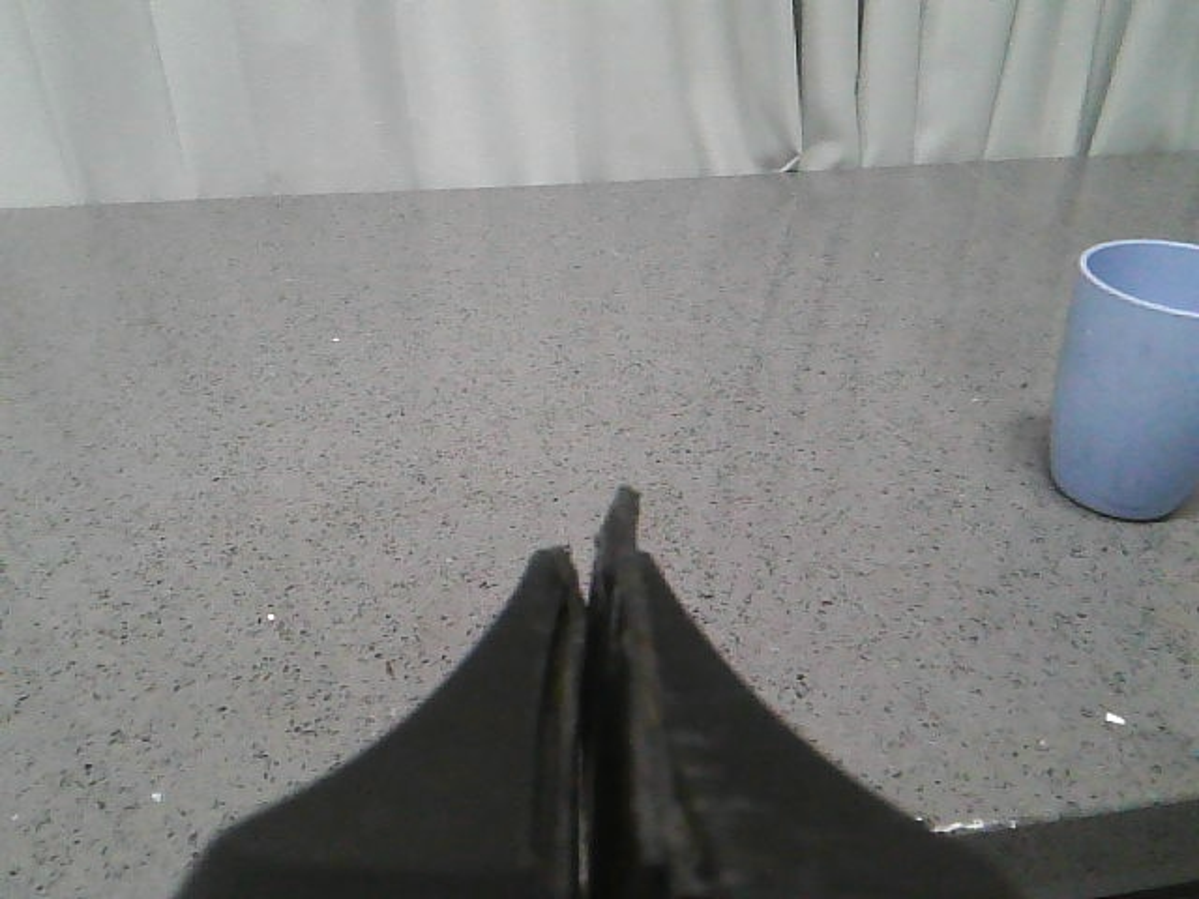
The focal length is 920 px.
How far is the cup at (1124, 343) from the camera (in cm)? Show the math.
Actual size ≈ 12.1 cm
Opposite edges: (1124, 240), (1124, 517)
Size in the image = 517 - 240 = 277 px
Depth = focal length × actual size / size in the image = 920 × 12.1 / 277 = 40.2 cm
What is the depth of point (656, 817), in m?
0.07
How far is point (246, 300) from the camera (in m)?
0.61
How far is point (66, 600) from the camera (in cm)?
37.1
